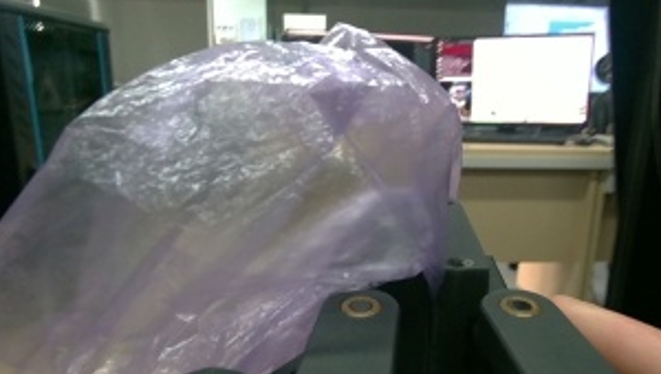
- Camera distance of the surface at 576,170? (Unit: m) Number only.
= 1.61
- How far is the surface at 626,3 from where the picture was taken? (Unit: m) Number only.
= 1.15
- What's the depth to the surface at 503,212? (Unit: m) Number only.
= 1.65
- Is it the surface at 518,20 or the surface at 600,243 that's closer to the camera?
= surface at 600,243
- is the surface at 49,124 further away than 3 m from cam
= no
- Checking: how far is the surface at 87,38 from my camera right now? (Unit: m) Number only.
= 1.78
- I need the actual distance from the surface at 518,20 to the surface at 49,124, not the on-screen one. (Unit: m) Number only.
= 4.12
